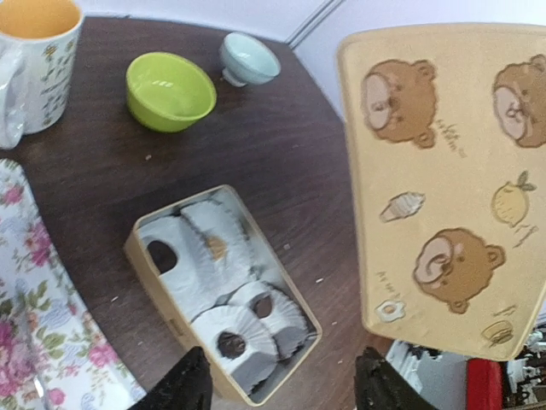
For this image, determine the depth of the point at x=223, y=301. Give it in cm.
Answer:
It's 27.7 cm away.
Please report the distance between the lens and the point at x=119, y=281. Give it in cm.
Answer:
It's roughly 22.6 cm from the lens.
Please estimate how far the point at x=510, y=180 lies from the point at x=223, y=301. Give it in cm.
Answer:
~26.1 cm
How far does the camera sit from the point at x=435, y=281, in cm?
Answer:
14.5 cm.
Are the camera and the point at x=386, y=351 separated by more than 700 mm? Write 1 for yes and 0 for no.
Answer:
0
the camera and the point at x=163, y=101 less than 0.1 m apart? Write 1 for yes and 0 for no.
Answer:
0
